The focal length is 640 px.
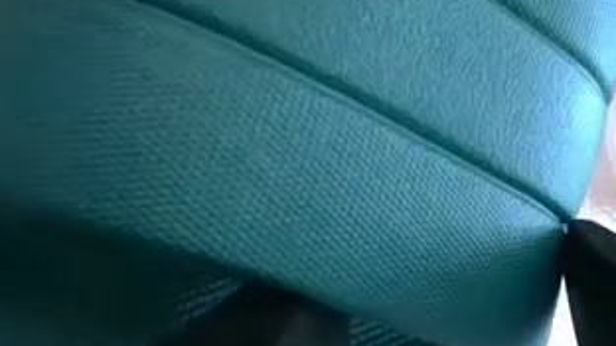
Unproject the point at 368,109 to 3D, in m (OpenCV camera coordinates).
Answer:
(0.008, -0.009, 0.087)

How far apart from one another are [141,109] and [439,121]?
4.0 cm

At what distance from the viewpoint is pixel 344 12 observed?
0.087 m

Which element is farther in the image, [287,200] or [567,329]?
[567,329]

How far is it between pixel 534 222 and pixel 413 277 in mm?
23

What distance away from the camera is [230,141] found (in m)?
0.081

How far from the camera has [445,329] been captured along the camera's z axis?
0.092 m

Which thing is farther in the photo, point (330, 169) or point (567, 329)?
point (567, 329)

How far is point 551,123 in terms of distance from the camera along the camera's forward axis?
0.100 m

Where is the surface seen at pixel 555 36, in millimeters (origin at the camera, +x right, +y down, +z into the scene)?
(42, -23, 103)

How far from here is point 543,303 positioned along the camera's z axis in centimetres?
10.0

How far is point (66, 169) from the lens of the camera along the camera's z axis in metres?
0.079

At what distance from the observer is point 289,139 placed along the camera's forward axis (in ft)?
0.272

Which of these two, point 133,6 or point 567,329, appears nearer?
point 133,6

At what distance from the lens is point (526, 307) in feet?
0.320

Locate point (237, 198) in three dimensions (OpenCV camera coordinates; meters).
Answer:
(-0.008, 0.003, 0.081)

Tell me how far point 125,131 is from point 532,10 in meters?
0.065

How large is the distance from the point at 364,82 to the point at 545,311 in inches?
1.90

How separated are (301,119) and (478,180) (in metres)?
0.029

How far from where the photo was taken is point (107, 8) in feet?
0.265
